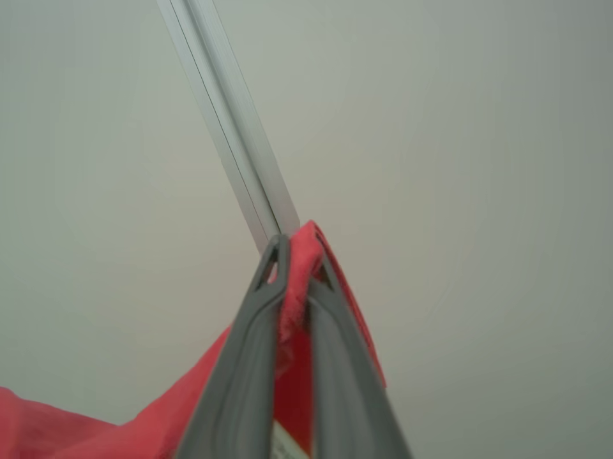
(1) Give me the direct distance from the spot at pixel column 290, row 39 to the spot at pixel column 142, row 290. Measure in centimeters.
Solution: The distance from the spot at pixel column 290, row 39 to the spot at pixel column 142, row 290 is 41.5 centimeters.
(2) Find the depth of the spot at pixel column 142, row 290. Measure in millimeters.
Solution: The depth of the spot at pixel column 142, row 290 is 474 millimeters.
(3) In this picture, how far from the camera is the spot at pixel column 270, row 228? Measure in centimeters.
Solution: The estimated depth of the spot at pixel column 270, row 228 from the camera is 42.2 centimeters.
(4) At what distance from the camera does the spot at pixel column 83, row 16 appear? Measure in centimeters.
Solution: From the lens, the spot at pixel column 83, row 16 is about 41.6 centimeters away.
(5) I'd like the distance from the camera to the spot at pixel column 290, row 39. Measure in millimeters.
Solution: The camera sees the spot at pixel column 290, row 39 at a depth of 371 millimeters.
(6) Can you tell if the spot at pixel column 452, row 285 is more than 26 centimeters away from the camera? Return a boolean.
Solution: true
